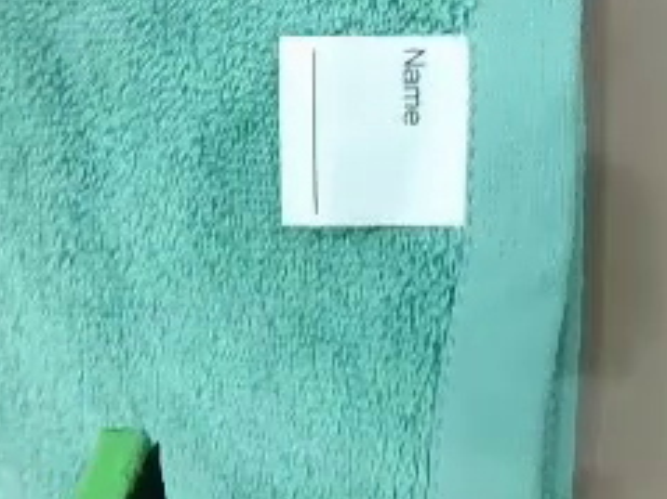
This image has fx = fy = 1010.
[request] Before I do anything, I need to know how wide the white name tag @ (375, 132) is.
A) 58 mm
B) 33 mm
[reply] B
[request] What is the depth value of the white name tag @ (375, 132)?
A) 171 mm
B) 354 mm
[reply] A
